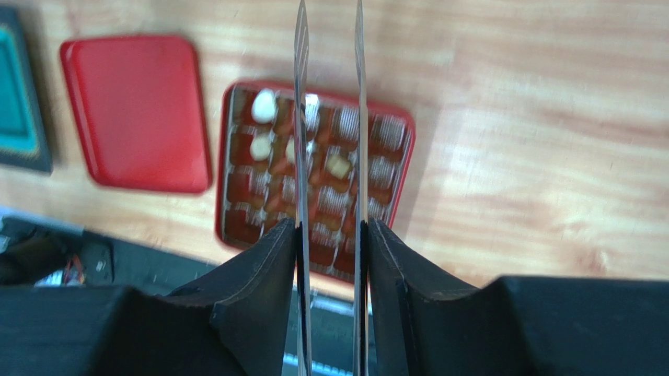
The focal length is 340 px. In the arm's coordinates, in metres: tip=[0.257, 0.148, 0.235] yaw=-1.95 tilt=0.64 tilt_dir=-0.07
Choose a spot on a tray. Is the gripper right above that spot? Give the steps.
Tray: at (256, 181)
Where the gripper would land: (376, 148)
Gap right in the image ~ -0.126 m
Gap up in the image ~ -0.036 m
Image right, in the arm's axes = (cos(yaw), sin(yaw)) = (cos(-1.95), sin(-1.95)) = (-0.370, -0.929)
Image up, in the arm's axes = (-sin(yaw), cos(yaw)) = (0.929, -0.370)
Move = gap right * image right + gap up * image up = -0.126 * (-0.370, -0.929) + (-0.036) * (0.929, -0.370) = (0.013, 0.130) m
New position = tip + move = (0.257, 0.148) + (0.013, 0.130) = (0.270, 0.278) m
Distance to move = sqrt(0.013**2 + 0.130**2) = 0.131 m
Lined up (within 0.02 m)? 0.131 >= 0.02, so no
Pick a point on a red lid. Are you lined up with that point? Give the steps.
Red lid: at (131, 73)
Where the gripper would land: (376, 148)
Gap right in the image ~ -0.294 m
Gap up in the image ~ 0.081 m
Image right, in the arm's axes = (cos(yaw), sin(yaw)) = (cos(-1.95), sin(-1.95)) = (-0.370, -0.929)
Image up, in the arm's axes = (-sin(yaw), cos(yaw)) = (0.929, -0.370)
Move = gap right * image right + gap up * image up = -0.294 * (-0.370, -0.929) + 0.081 * (0.929, -0.370) = (0.184, 0.243) m
New position = tip + move = (0.257, 0.148) + (0.184, 0.243) = (0.441, 0.391) m
Distance to move = sqrt(0.184**2 + 0.243**2) = 0.305 m
Lined up (within 0.02 m)? 0.305 >= 0.02, so no
